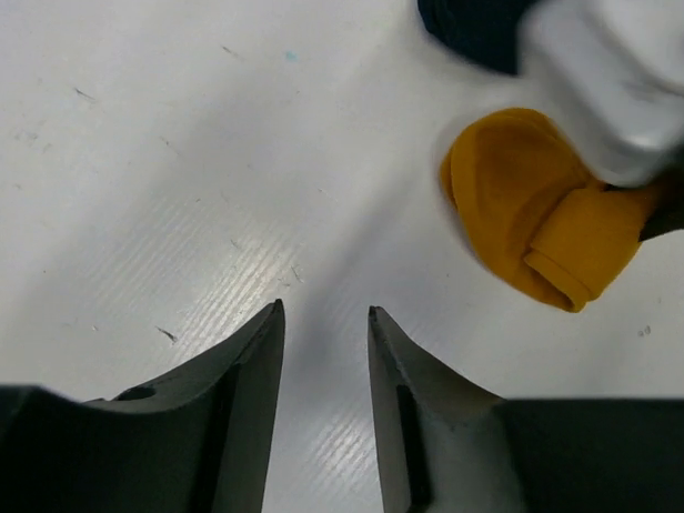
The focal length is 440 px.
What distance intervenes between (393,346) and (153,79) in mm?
224

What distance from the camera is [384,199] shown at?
0.255 meters

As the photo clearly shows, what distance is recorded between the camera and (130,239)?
0.796 feet

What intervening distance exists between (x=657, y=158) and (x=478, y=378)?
0.194 meters

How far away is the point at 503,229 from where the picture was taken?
251 millimetres

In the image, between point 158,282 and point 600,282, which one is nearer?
point 600,282

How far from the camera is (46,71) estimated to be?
24.3 cm

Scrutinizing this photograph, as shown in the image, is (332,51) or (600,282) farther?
(332,51)

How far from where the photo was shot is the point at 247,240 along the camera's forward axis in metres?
0.248

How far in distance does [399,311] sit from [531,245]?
81mm

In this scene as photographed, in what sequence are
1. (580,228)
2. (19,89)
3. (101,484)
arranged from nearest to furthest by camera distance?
(101,484) → (580,228) → (19,89)

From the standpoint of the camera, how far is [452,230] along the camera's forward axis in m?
0.257

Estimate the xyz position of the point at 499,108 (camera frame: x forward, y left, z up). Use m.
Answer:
(0.262, -0.095, 0.090)

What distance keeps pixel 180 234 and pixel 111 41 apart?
0.117 meters

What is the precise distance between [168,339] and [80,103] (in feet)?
0.465

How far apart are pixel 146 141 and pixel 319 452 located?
0.663 feet

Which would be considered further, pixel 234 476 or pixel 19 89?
pixel 19 89

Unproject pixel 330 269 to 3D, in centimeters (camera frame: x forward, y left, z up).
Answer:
(25.0, 0.7, -0.7)

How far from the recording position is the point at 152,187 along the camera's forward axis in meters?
0.245

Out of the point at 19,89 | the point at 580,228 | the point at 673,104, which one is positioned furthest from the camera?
the point at 19,89

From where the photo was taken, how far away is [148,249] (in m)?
0.243

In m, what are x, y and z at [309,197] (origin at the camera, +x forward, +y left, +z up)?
(0.252, 0.019, 0.034)

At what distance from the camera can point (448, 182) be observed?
0.253 m
